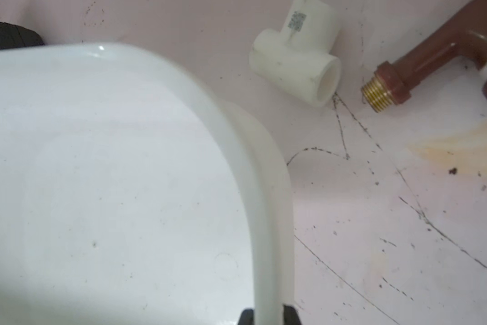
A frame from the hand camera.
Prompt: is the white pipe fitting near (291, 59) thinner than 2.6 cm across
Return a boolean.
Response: false

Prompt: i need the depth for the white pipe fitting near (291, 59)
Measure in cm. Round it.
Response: About 20 cm from the camera.

